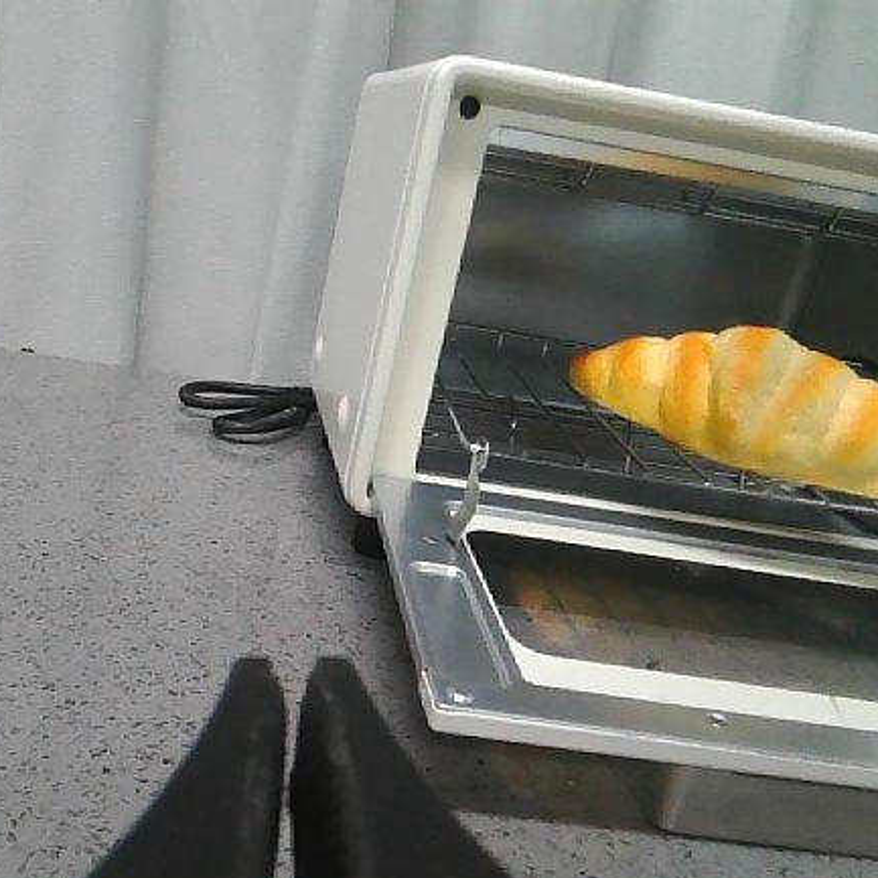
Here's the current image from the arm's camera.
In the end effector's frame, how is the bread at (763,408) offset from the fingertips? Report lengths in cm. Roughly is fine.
right 18 centimeters, down 5 centimeters, forward 26 centimeters
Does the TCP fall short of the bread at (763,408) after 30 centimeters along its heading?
nope
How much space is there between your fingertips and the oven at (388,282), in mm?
289 millimeters
